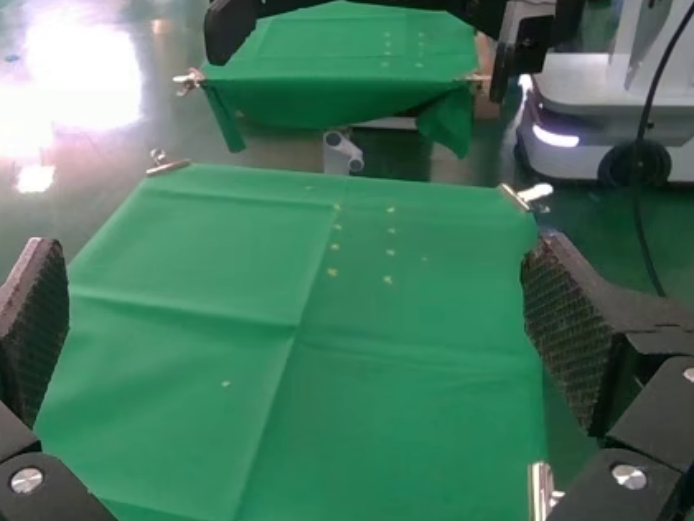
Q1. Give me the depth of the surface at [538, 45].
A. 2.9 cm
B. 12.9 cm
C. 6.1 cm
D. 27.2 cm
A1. D

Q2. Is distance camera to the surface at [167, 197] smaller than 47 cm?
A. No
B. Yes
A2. A

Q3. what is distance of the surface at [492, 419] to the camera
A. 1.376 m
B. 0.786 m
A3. B

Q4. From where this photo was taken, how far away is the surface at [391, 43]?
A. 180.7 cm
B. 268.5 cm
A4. A

